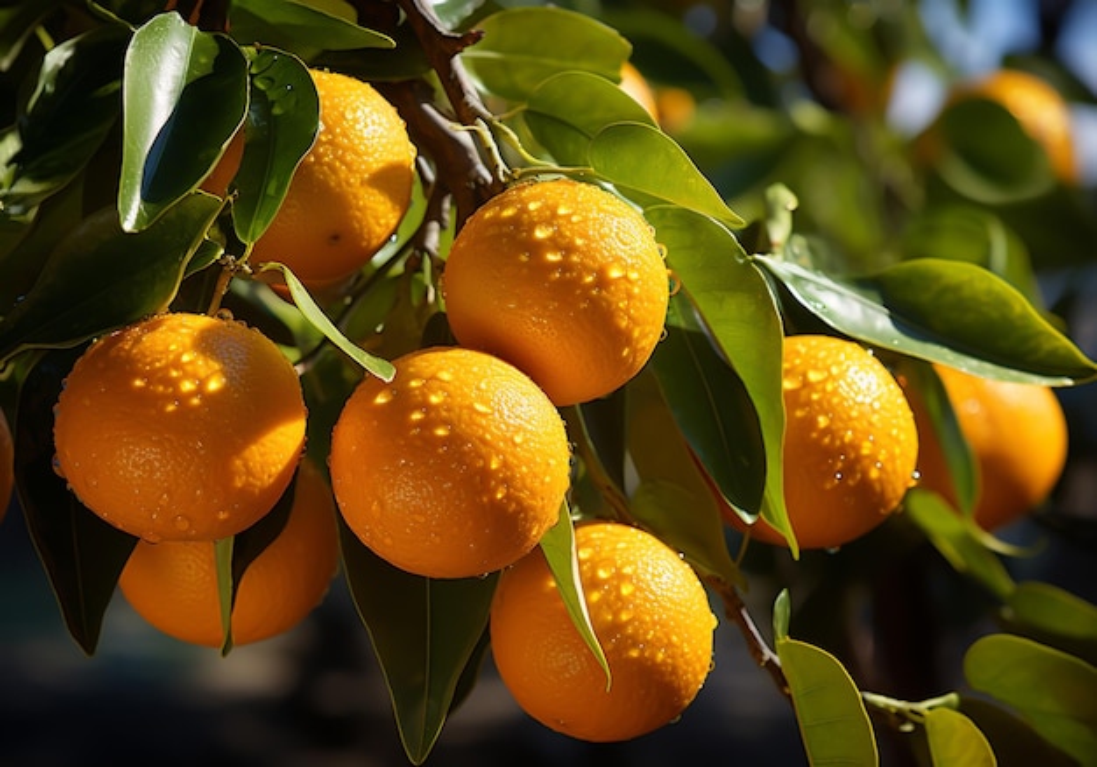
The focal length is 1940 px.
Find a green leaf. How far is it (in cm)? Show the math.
Pixel: (740, 347)
Edges: (698, 214), (778, 529)
Span in pixels = sqrt((778 - 698)^2 + (529 - 214)^2) = 325 px
Physical span: about 10.5 cm
Distance = focal length * physical span / span in pixels = 1940 * 10.5 / 325 = 62.7 cm
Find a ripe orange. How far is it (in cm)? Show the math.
Pixel: (181, 428)
Edges: (56, 443), (304, 410)
Span in pixels = sqrt((304 - 56)^2 + (443 - 410)^2) = 250 px
Physical span: about 7.1 cm
Distance = focal length * physical span / span in pixels = 1940 * 7.1 / 250 = 55.1 cm
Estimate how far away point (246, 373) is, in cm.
56.1
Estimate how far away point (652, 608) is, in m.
0.602
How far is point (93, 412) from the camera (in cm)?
55.9
